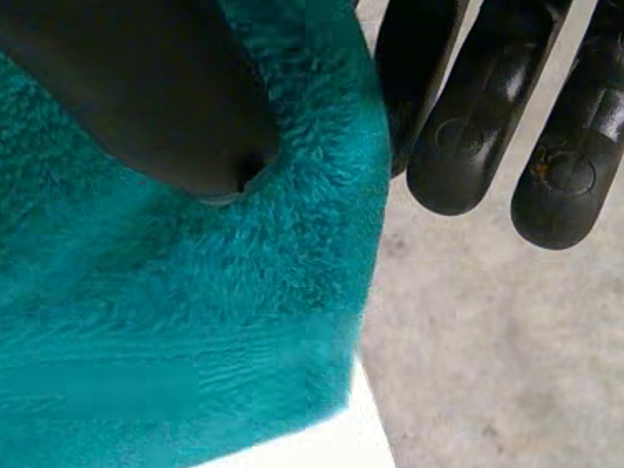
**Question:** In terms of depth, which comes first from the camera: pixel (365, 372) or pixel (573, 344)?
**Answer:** pixel (573, 344)

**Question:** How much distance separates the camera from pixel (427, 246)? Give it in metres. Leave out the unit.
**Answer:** 0.638

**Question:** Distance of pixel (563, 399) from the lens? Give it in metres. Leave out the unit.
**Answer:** 0.592

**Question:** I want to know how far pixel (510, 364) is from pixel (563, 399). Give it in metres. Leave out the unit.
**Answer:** 0.057

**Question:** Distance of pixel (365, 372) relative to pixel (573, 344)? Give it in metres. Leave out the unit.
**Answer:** 0.208

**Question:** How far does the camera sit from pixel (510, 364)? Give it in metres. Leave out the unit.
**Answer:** 0.611

